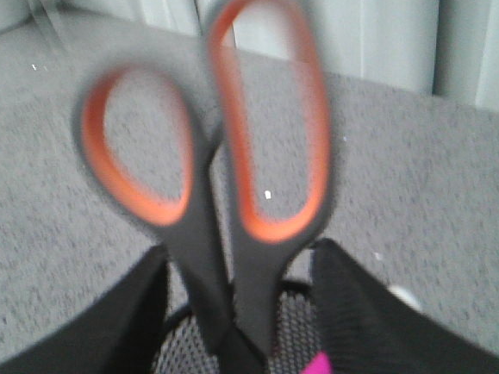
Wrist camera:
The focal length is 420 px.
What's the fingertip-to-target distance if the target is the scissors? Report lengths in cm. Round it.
4 cm
